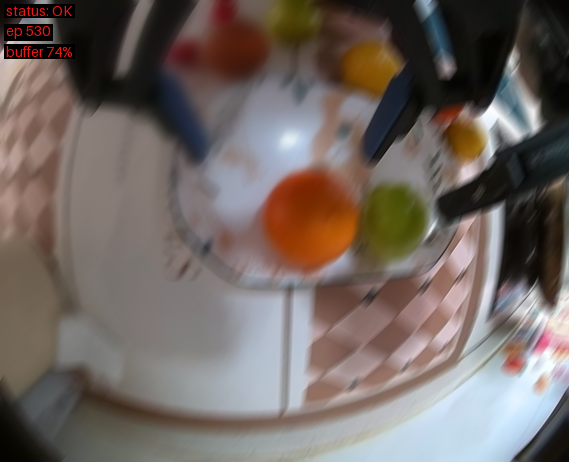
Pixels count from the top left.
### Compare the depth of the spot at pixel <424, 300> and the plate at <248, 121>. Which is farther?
the spot at pixel <424, 300>

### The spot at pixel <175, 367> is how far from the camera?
about 0.159 metres

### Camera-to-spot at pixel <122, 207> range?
about 0.150 metres

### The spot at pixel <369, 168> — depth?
about 0.186 metres

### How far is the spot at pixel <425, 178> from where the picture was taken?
about 0.200 metres

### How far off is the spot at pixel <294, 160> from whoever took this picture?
about 0.171 metres

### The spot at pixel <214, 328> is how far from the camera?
about 0.168 metres

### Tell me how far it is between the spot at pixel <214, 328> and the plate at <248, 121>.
about 0.176 metres

